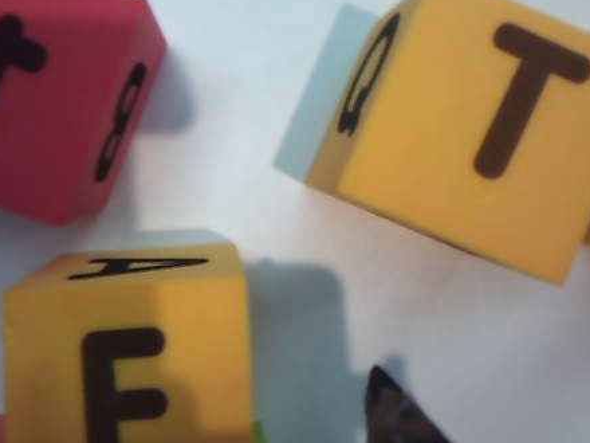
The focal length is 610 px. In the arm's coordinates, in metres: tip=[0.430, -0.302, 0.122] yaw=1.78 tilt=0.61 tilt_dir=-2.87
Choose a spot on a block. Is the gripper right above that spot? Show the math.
Block: at (2, 87)
Going straight down, the gripper lands at: (177, 345)
Error right in the picture ≈ -0.037 m
Error up in the picture ≈ 0.051 m
Picture right, in the arm's axes = (cos(yaw), sin(yaw)) = (cos(1.78), sin(1.78)) = (-0.208, 0.978)
Picture up, in the arm's axes = (-sin(yaw), cos(yaw)) = (-0.978, -0.208)
Move = error right × picture right + error up × picture up = -0.037 × (-0.208, 0.978) + 0.051 × (-0.978, -0.208) = (-0.042, -0.047) m
New position = tip + move = (0.430, -0.302) + (-0.042, -0.047) = (0.388, -0.349) m
Length of the move = √((-0.042)² + (-0.047)²) = 0.063 m
Lined up (within 0.02 m)? 0.063 ≥ 0.02, so no
